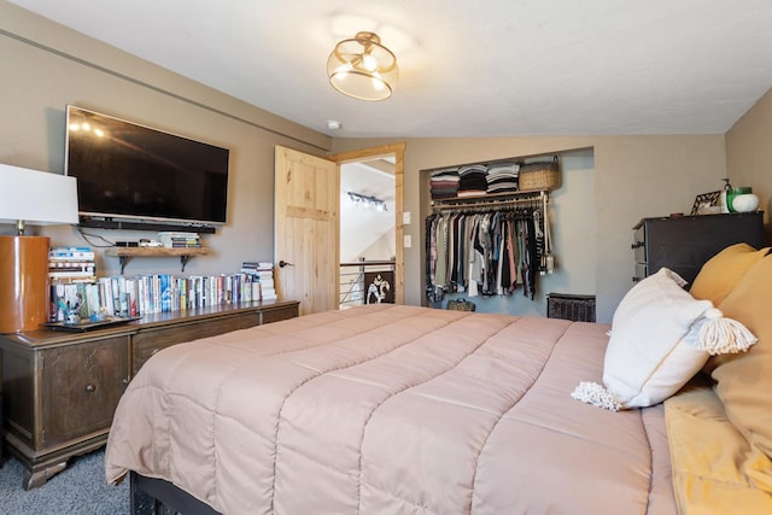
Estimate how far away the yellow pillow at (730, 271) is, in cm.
121.1
